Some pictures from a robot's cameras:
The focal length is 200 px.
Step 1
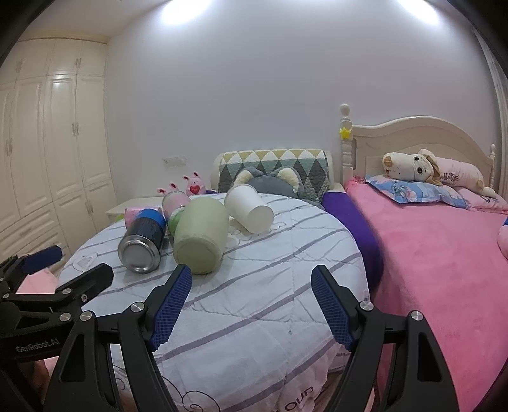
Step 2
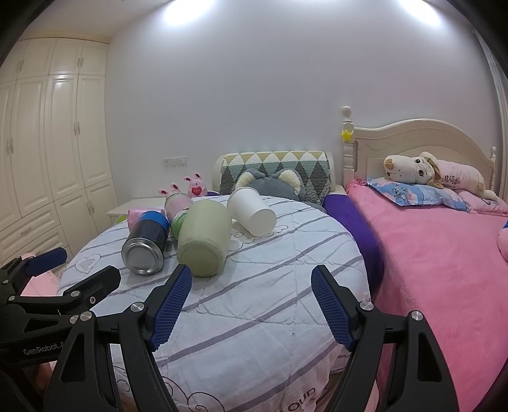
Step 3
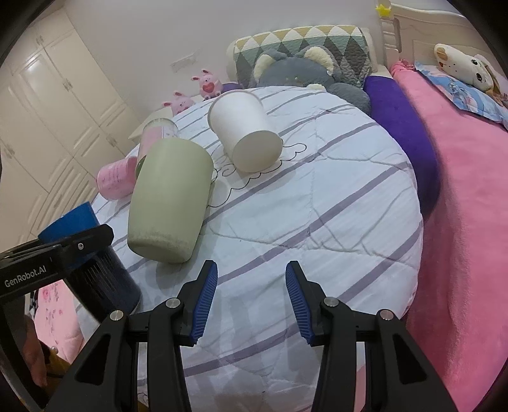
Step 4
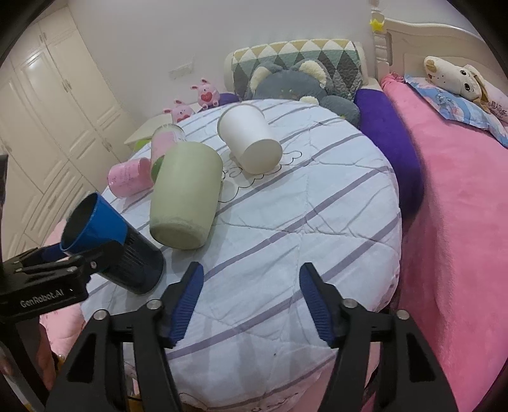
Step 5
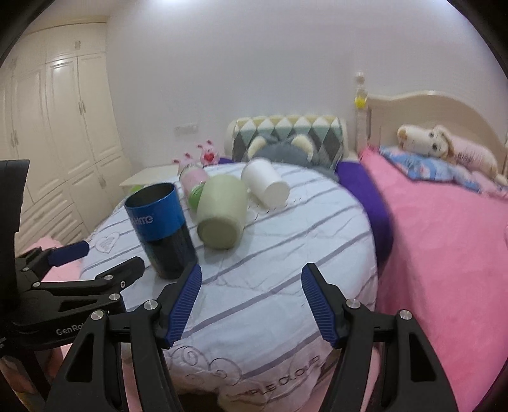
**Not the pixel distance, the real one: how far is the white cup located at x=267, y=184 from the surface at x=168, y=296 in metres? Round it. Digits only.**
0.27

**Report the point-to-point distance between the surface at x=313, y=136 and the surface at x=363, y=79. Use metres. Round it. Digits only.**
0.53

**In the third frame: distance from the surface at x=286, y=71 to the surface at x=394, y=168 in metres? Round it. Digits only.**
0.73

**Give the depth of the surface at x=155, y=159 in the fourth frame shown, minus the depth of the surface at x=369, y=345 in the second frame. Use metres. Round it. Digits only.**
0.19

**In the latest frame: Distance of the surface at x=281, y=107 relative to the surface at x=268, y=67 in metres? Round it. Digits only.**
0.30

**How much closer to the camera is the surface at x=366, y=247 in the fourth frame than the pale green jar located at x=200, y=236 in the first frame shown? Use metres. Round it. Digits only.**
0.07

